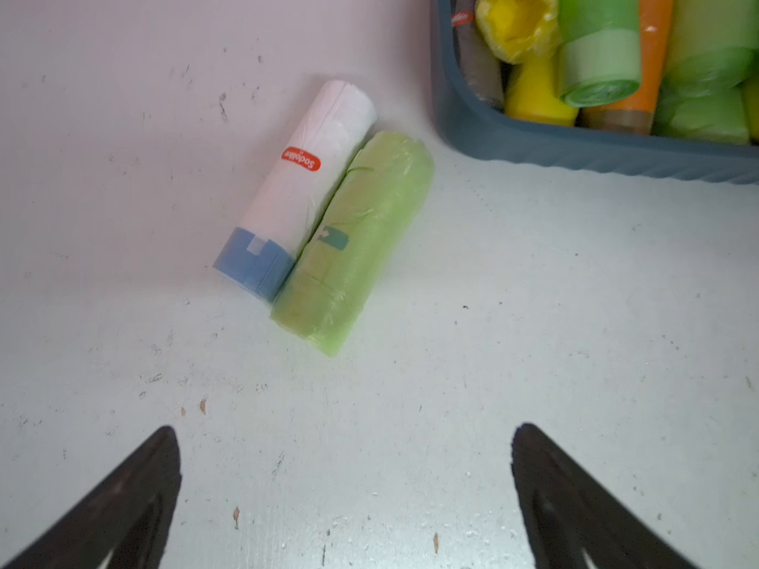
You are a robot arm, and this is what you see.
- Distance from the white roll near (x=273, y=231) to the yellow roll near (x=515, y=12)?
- 0.206 meters.
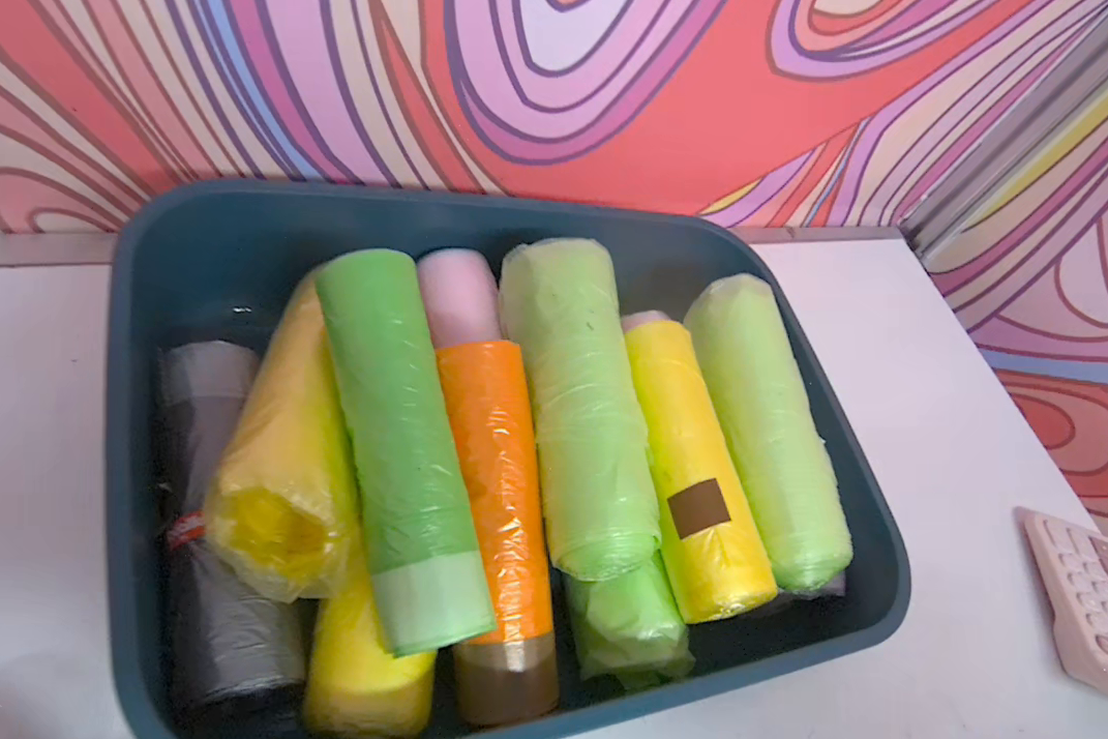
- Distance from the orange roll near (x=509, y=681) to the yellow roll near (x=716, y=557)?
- 0.100 meters.
